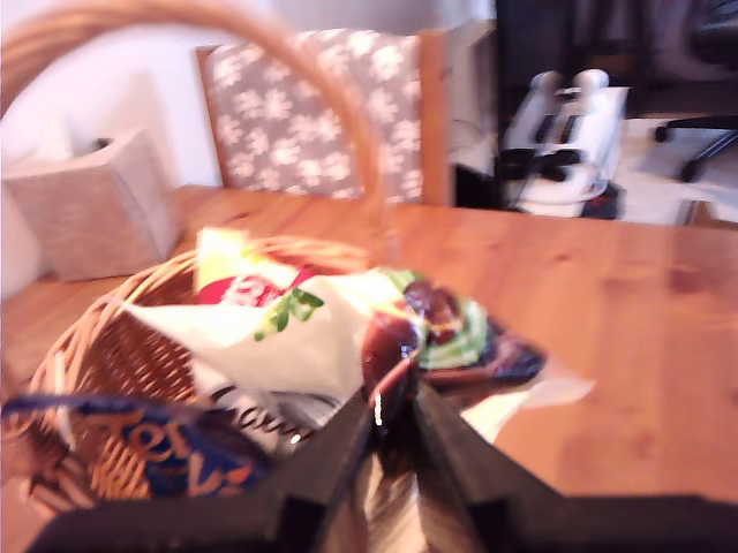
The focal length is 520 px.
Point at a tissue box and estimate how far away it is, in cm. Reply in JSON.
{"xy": [98, 210], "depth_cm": 50.1}
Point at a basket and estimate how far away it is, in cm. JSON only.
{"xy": [108, 354], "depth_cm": 27.8}
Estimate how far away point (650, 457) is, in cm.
28.7
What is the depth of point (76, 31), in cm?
15.6
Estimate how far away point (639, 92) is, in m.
2.30
